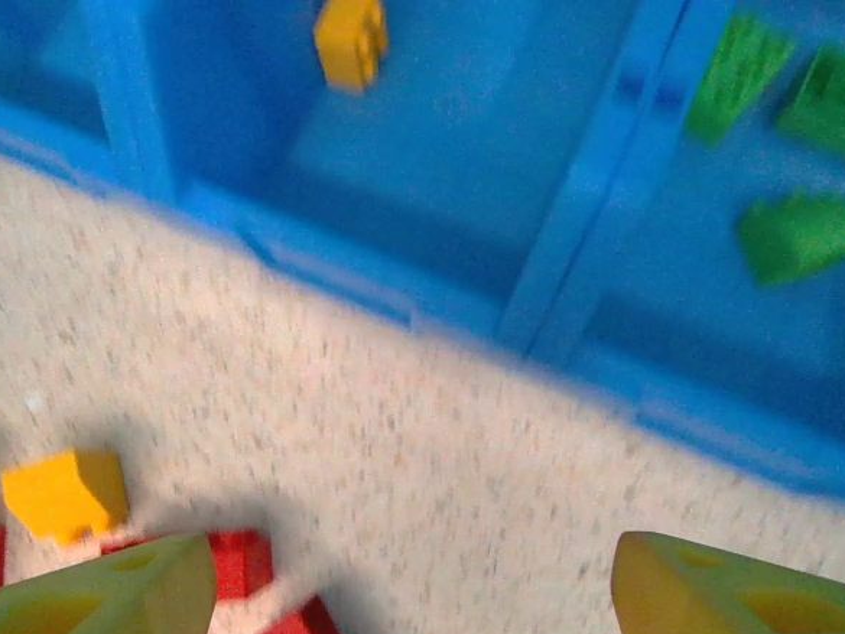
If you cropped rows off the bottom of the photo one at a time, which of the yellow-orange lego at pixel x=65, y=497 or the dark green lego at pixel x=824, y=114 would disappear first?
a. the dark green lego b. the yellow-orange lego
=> b. the yellow-orange lego
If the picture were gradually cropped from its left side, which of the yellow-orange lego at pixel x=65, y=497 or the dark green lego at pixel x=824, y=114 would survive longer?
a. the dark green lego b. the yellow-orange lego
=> a. the dark green lego
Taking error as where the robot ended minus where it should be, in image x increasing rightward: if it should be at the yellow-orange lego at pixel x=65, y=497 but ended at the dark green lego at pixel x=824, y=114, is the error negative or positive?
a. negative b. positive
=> b. positive
